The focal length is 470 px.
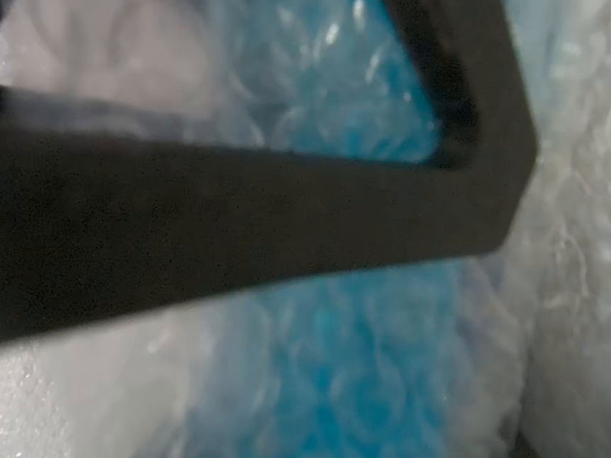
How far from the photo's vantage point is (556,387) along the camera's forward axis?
0.094 m

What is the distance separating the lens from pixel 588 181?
85 mm

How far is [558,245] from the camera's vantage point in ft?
0.295

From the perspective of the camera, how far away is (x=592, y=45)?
81 millimetres

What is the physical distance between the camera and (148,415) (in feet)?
0.603

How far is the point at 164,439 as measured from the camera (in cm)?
9.9

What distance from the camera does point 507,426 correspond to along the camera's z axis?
9.7 cm

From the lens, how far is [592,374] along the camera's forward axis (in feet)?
0.295
